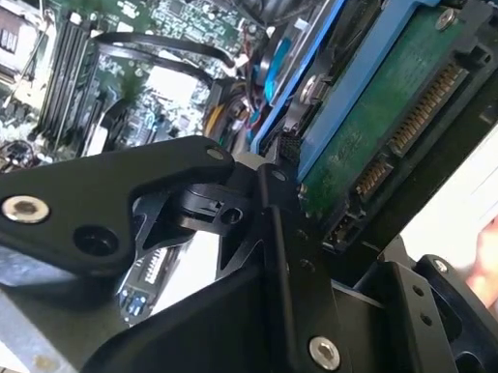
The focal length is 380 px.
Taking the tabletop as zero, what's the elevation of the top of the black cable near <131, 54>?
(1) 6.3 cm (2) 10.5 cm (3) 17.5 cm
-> 3
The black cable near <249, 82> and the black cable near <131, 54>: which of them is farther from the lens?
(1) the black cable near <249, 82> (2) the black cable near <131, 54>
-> 1
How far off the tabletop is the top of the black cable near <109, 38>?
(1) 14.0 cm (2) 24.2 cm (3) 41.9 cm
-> 1
